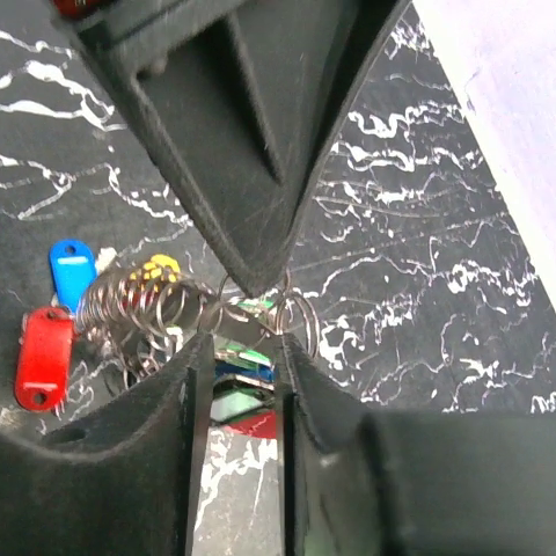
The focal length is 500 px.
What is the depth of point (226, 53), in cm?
10.0
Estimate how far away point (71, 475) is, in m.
0.055
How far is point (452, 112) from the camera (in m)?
0.609
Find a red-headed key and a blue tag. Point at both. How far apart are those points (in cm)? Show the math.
Red-headed key: pixel (39, 382), depth: about 22.5 cm
Blue tag: pixel (70, 257), depth: about 26.4 cm
Difference across the image: about 5.8 cm
Depth difference = 26.4 - 22.5 = 3.9 cm
Straight-line distance = sqrt(difference across the image^2 + depth difference^2) = sqrt(5.8^2 + 3.9^2) = 7.0 cm
